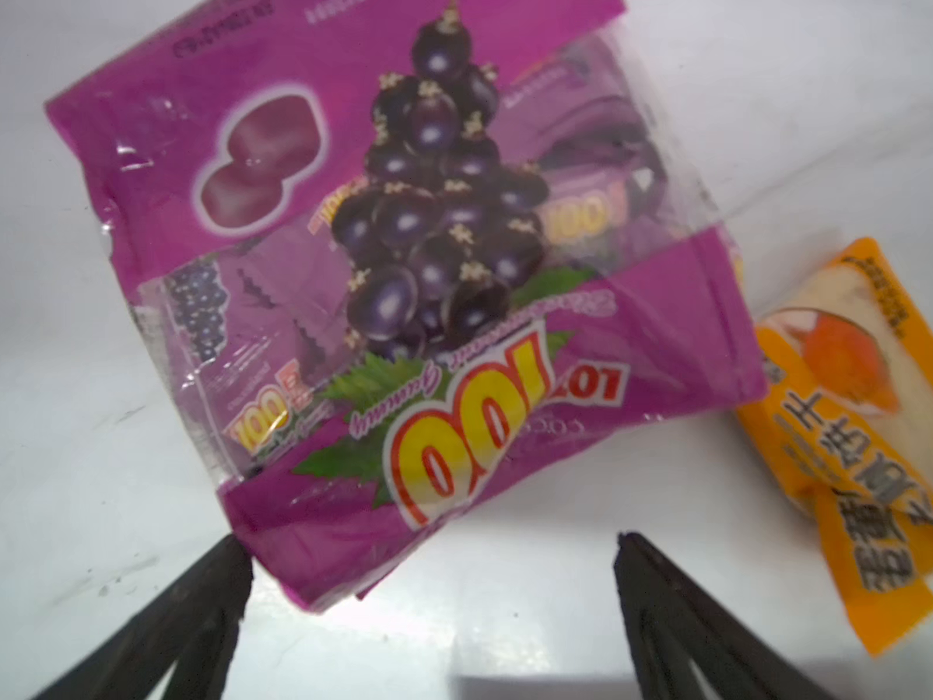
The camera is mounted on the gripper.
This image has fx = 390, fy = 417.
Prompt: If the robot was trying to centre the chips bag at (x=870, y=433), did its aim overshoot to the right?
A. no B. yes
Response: A.

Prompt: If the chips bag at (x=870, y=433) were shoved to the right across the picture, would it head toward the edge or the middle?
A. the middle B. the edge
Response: B.

